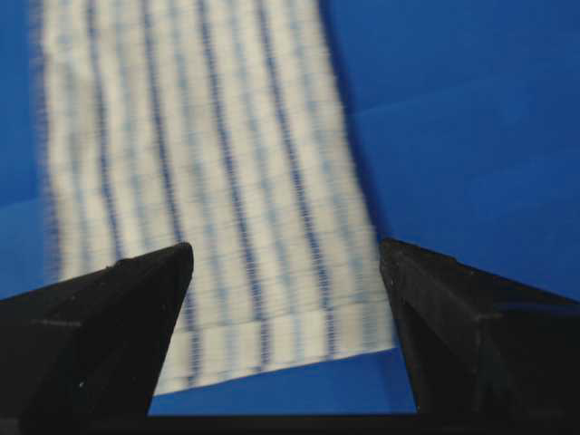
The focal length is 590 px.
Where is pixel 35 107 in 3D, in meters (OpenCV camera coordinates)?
(-0.116, -0.055, 0.274)

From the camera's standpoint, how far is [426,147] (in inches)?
9.24

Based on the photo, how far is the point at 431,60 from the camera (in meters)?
0.245

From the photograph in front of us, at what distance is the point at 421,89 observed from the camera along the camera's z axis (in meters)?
0.242

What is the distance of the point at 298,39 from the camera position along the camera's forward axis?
256mm

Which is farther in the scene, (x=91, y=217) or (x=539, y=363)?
(x=91, y=217)

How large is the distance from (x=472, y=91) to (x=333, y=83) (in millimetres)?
57

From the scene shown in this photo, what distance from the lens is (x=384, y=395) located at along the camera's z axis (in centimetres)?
21.2

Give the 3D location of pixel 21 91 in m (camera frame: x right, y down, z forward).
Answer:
(-0.125, -0.064, 0.278)

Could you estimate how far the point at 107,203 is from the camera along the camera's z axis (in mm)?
251

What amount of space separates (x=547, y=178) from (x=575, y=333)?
153 mm

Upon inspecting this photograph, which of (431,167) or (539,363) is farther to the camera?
(431,167)

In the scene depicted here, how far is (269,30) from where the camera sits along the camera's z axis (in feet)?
0.850

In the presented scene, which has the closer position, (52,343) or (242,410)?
(52,343)

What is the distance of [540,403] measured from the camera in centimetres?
7.0

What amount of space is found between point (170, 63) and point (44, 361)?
21.0cm

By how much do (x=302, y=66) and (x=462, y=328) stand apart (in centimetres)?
18.1

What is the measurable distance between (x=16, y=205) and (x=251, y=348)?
0.415 ft

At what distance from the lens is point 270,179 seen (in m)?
0.241

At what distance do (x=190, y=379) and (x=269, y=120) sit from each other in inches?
4.30

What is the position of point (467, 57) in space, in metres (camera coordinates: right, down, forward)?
(0.074, -0.069, 0.242)
